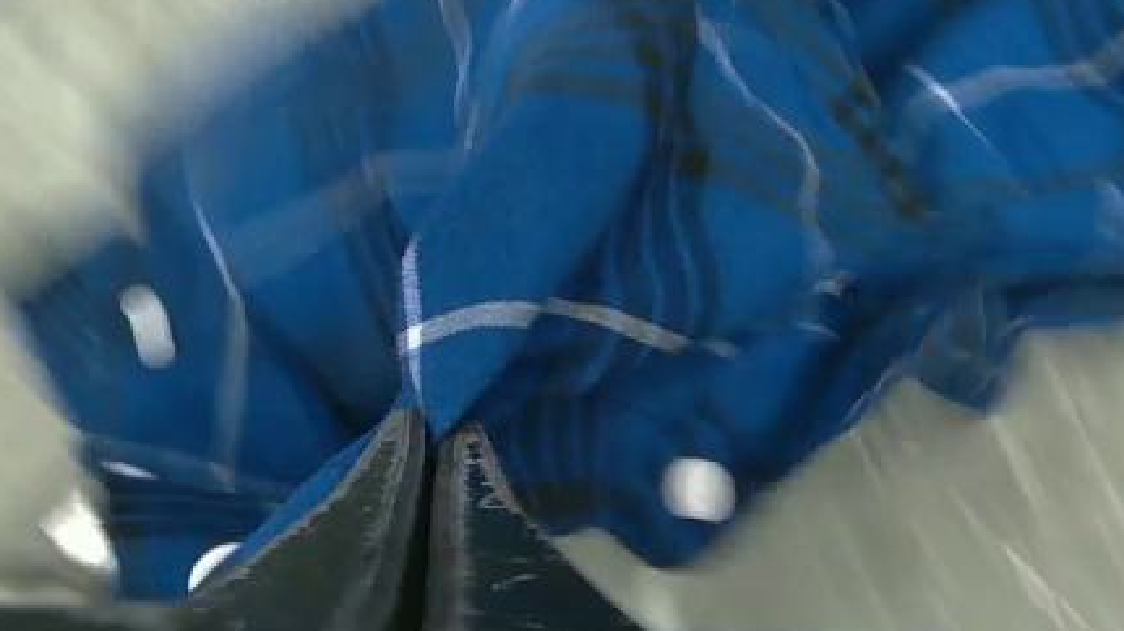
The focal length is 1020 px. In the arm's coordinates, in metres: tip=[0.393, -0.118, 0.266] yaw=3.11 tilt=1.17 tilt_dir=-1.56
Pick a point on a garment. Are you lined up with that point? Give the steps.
Garment: at (887, 48)
Going straight down, the gripper lands at: (530, 560)
Gap right in the picture ≈ 0.139 m
Gap up in the picture ≈ 0.188 m
Picture right, in the arm's axes = (cos(yaw), sin(yaw)) = (cos(3.11), sin(3.11)) = (-1.000, 0.032)
Picture up, in the arm's axes = (-sin(yaw), cos(yaw)) = (-0.032, -1.000)
Move = gap right × picture right + gap up × picture up = 0.139 × (-1.000, 0.032) + 0.188 × (-0.032, -1.000) = (-0.145, -0.184) m
Target = tip + move = (0.393, -0.118) + (-0.145, -0.184) = (0.248, -0.302) m
Distance to move = √((-0.145)² + (-0.184)²) = 0.234 m
Lined up (within 0.02 m)? 0.234 ≥ 0.02, so no
